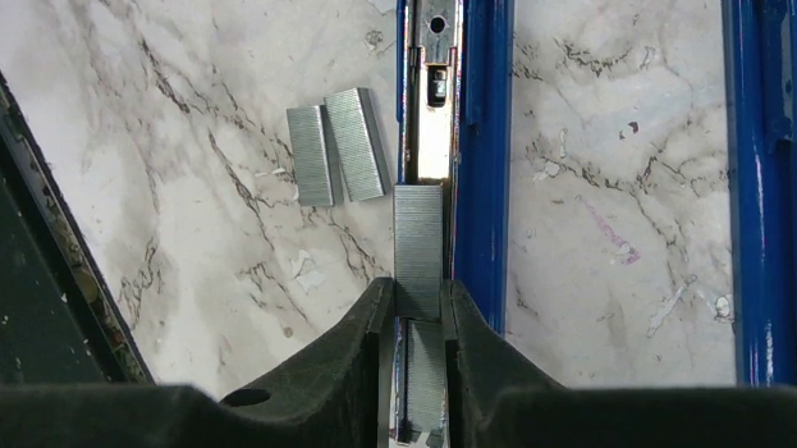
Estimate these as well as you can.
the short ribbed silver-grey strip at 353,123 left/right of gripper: Left
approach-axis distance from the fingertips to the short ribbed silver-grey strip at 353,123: 55 mm
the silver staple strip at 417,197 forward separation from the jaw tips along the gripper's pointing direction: 16 mm
